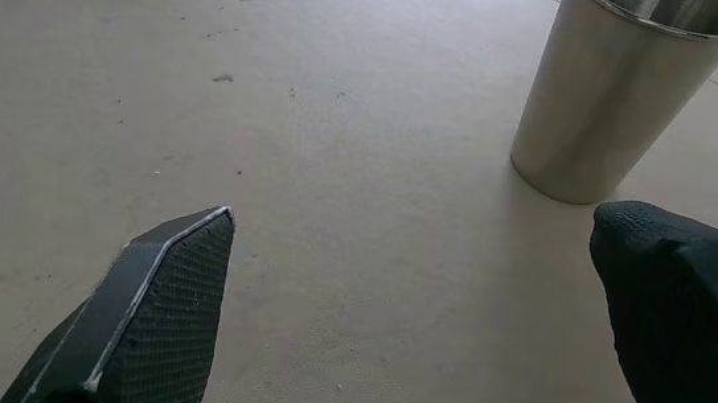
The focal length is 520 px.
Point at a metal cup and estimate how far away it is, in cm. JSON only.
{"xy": [645, 24], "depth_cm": 16.8}
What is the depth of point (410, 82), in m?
0.270
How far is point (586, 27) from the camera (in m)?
0.180
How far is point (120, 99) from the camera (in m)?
0.225
